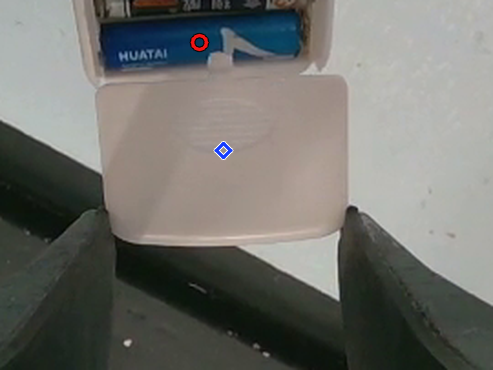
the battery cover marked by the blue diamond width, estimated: 0.05 m.
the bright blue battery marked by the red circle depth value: 0.14 m.
